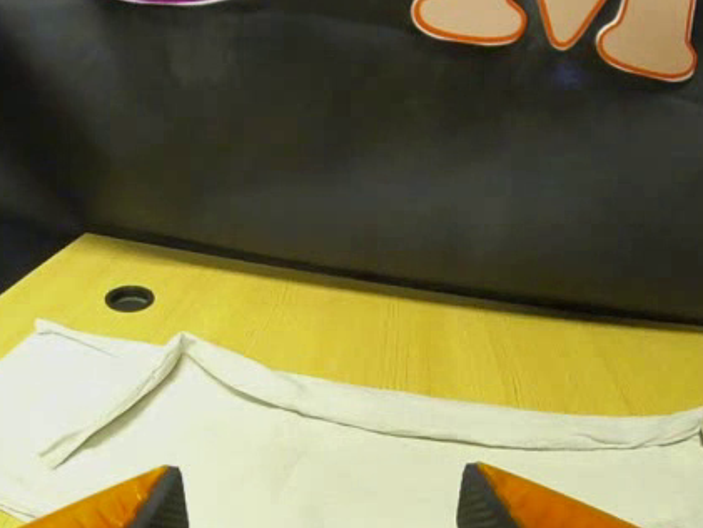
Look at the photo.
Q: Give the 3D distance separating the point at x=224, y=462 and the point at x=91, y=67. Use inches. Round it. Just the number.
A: 17
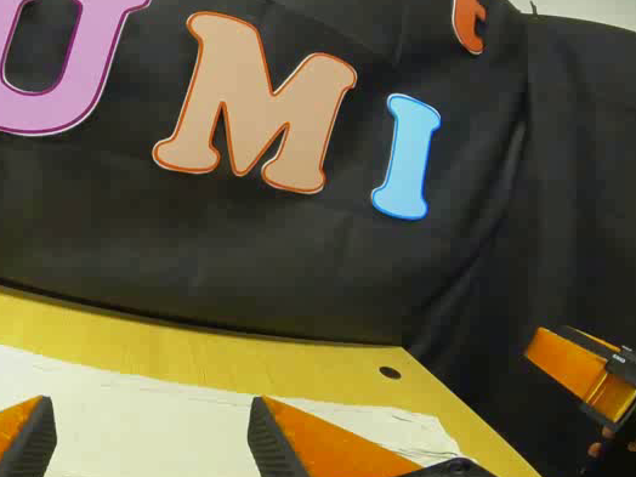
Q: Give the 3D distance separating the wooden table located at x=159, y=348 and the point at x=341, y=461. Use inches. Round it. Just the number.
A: 20
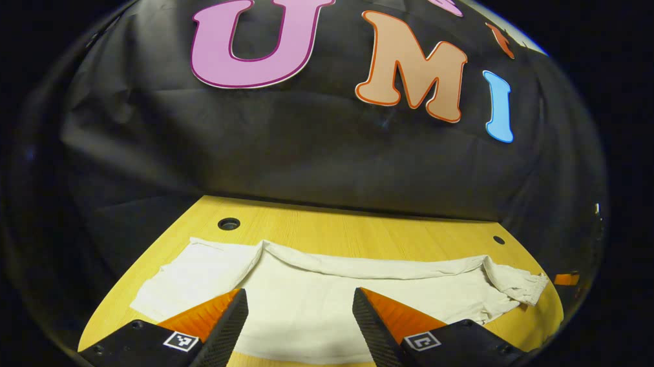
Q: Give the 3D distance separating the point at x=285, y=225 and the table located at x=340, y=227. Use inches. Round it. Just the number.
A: 5
